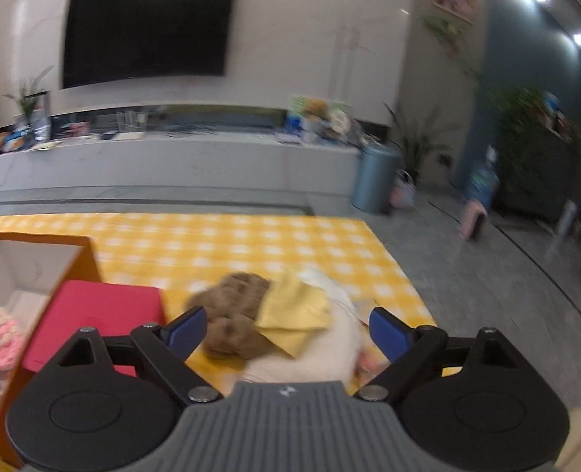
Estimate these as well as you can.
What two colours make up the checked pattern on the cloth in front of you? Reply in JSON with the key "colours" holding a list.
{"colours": ["yellow", "white"]}
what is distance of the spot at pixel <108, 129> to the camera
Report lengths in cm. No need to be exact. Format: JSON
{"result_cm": 157}
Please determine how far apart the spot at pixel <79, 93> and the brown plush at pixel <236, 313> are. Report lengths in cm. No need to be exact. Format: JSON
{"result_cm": 206}
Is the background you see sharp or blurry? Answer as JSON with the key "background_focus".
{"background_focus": "blurry"}
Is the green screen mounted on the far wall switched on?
The screen on the far wall is black, not green, and it looks switched off.
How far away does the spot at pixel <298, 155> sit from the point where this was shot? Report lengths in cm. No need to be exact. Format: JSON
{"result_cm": 166}
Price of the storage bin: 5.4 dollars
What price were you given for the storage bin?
The storage bin's price is 5.4 dollars.
